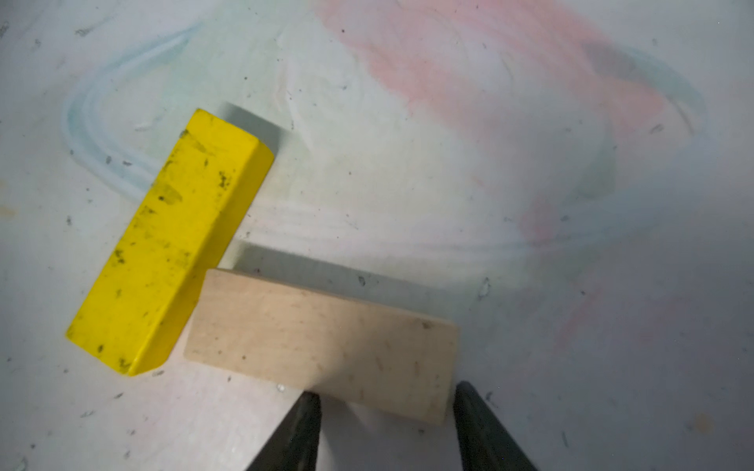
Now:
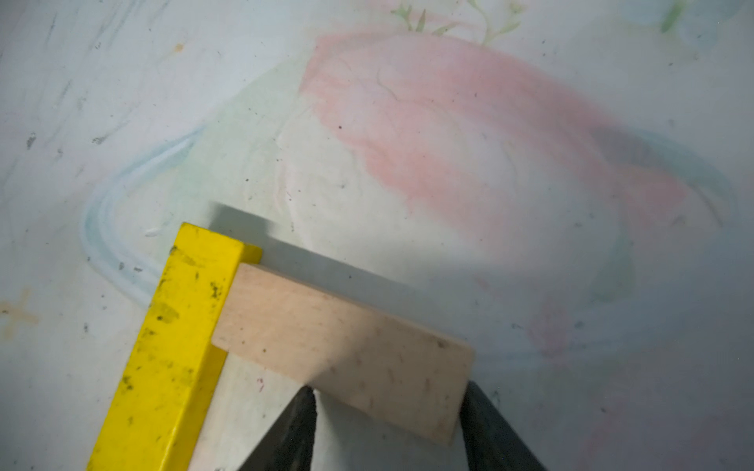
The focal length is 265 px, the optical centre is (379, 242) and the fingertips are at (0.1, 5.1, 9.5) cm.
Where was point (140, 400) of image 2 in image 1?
[131, 275]
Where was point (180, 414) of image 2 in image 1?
[171, 295]
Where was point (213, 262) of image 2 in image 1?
[224, 152]
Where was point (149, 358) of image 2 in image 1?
[145, 235]
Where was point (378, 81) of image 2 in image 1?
out of view
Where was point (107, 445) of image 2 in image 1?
[90, 313]
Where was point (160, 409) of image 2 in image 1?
[150, 286]
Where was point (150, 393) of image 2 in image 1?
[143, 270]
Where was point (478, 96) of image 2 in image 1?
[479, 8]
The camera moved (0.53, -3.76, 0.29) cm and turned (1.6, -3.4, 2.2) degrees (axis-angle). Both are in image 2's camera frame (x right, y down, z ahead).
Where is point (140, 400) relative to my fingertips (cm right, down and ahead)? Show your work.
Same point in image 1: (131, 275)
Lens distortion: small
With the camera's turn undone = (131, 275) rotated by (-1.6, 3.4, -2.2) degrees = (160, 289)
Shift in y = 289 - 400 = -111 px
Pixels from centre = 289 - 242 = 47 px
Depth = (focal length * move down - pixels from centre * move ahead) / shift = (265 * (-3.76) - 47 * 0.29) / (-111) = (-996.4 - 13.63) / (-111) = -1010.03 / (-111) = 9.1 cm
Right of the camera ≈ -8.3 cm
Down from the camera ≈ 5.1 cm
Offset = (right, down, depth) - fingertips = (-8.3, 5.1, 9.1) - (0.1, 5.1, 9.5) = (-8.4, 0.0, -0.4) cm
Between the fingers? no
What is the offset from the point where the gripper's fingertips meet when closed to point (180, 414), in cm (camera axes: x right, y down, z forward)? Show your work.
Same point in image 1: (171, 295)
Lens distortion: small
With the camera's turn undone = (171, 295) rotated by (-1.6, 3.4, -2.2) degrees = (196, 308)
Shift in y = 308 - 414 = -106 px
Pixels from centre = 308 - 242 = 66 px
Depth = (focal length * move down - pixels from centre * move ahead) / shift = (265 * (-3.76) - 66 * 0.29) / (-106) = (-996.4 - 19.14) / (-106) = -1015.54 / (-106) = 9.6 cm
Right of the camera ≈ -7.3 cm
Down from the camera ≈ 5.8 cm
Offset = (right, down, depth) - fingertips = (-7.3, 5.8, 9.6) - (0.1, 5.1, 9.5) = (-7.4, 0.7, 0.1) cm
Between the fingers? no
